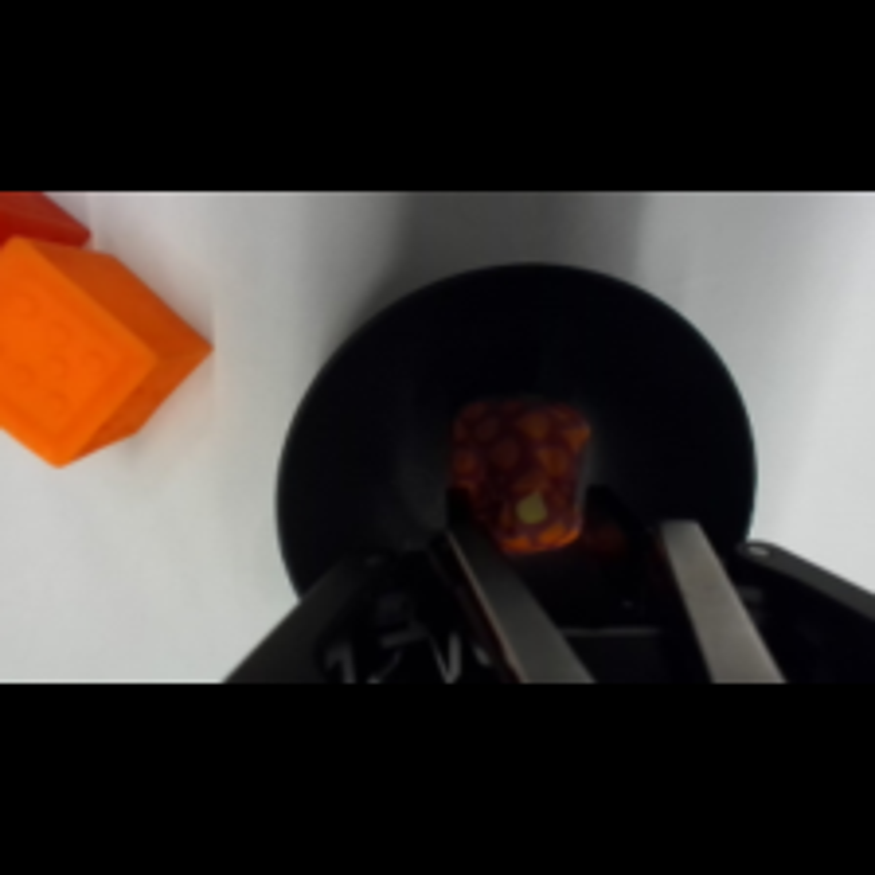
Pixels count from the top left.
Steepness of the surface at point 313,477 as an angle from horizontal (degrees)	66°
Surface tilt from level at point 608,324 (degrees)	65°
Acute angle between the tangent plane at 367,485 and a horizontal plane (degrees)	47°
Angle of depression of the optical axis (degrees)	76°
